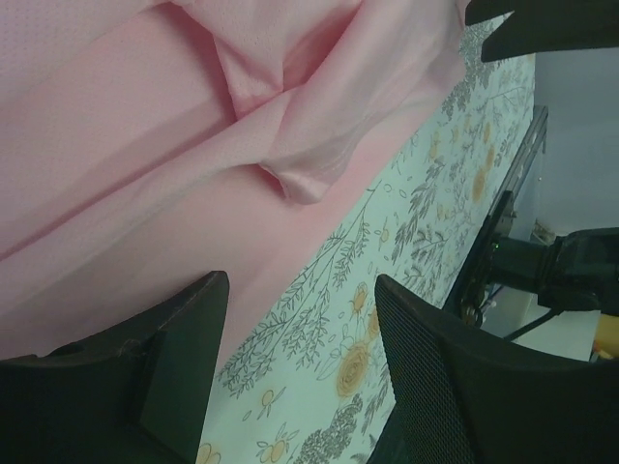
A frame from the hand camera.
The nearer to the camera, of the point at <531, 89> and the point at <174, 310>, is the point at <174, 310>.
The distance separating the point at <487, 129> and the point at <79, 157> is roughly 40 centimeters.
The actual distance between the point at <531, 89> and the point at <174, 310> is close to 58 centimeters.
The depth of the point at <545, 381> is 4 centimeters.
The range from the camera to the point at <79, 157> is 11 centimeters.
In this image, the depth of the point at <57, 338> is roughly 11 centimeters.
